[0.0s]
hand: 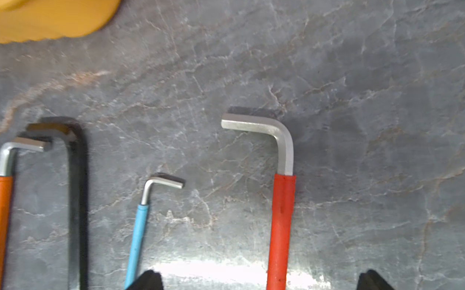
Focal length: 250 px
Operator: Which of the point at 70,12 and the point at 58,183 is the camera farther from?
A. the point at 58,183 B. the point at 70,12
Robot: A
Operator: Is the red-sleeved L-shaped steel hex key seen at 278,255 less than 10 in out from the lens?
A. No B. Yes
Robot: B
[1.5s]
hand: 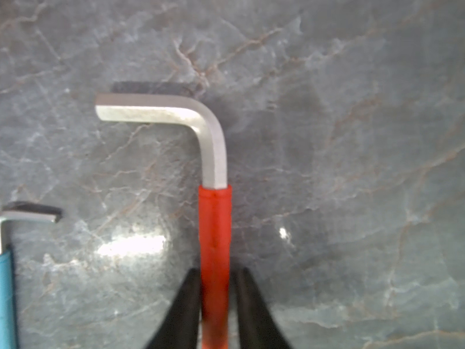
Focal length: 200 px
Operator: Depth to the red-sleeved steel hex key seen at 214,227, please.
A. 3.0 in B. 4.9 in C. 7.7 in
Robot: A
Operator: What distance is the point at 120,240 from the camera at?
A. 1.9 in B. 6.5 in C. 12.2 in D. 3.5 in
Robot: D
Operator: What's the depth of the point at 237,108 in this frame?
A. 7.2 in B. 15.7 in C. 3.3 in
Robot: C
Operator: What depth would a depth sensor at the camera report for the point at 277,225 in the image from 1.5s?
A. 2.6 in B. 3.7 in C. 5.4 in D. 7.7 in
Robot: B
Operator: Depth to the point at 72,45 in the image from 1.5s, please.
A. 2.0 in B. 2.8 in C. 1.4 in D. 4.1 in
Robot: B
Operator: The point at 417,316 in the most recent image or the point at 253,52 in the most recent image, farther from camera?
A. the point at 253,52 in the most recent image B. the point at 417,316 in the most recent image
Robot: B
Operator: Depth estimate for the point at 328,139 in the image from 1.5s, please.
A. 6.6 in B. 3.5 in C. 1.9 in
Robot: B
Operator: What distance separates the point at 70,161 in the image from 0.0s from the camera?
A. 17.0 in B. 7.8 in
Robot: B
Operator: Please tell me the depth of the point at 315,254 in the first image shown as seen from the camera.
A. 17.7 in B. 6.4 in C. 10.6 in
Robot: B
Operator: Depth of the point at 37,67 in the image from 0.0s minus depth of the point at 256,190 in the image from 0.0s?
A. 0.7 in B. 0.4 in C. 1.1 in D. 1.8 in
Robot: D
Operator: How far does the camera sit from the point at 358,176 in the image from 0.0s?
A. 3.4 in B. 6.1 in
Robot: B
